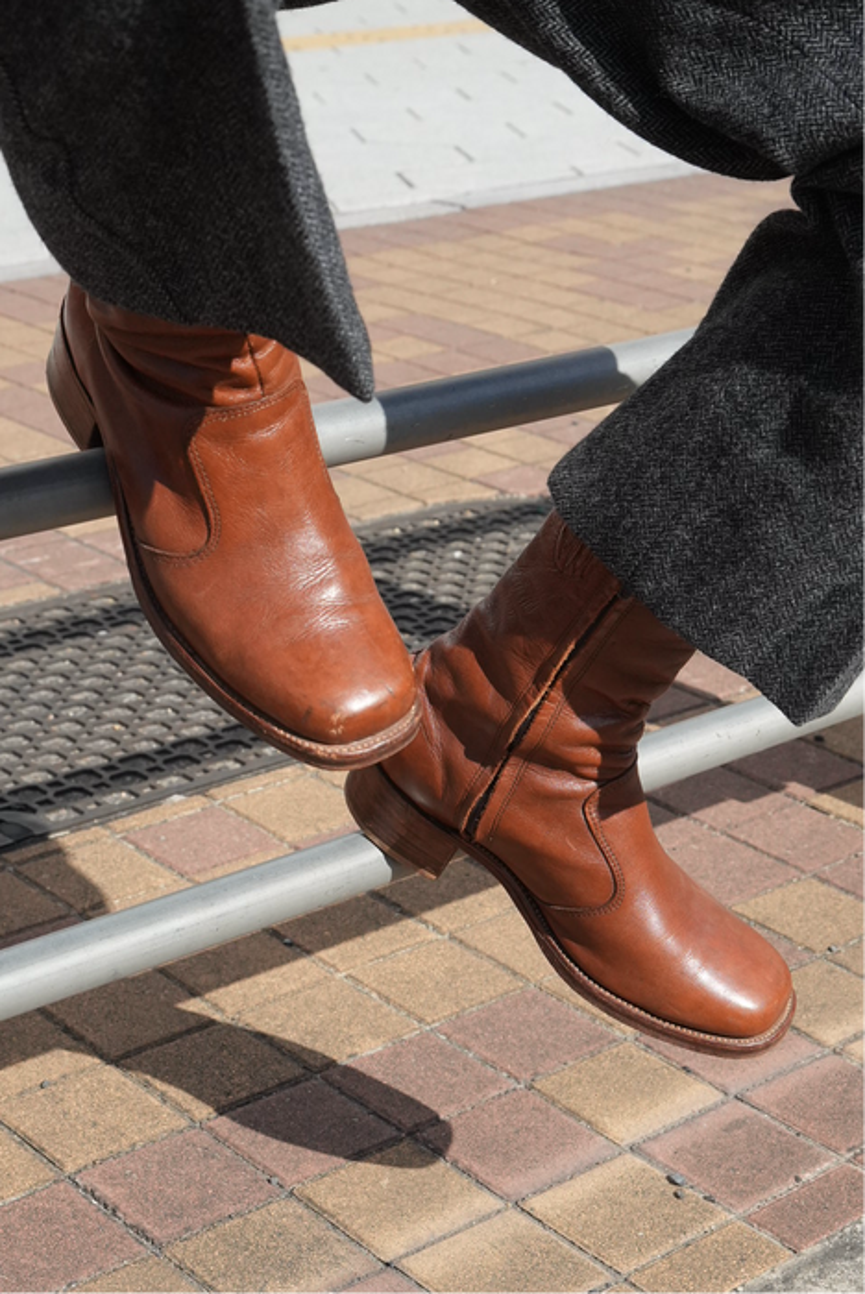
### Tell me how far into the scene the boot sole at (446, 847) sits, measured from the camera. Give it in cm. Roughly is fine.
149 centimeters

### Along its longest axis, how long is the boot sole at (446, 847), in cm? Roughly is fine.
28 centimeters

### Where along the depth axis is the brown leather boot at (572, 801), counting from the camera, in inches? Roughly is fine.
57 inches

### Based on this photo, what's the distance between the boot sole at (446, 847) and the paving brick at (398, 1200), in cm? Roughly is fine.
34 centimeters

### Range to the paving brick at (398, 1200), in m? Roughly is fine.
1.72 meters

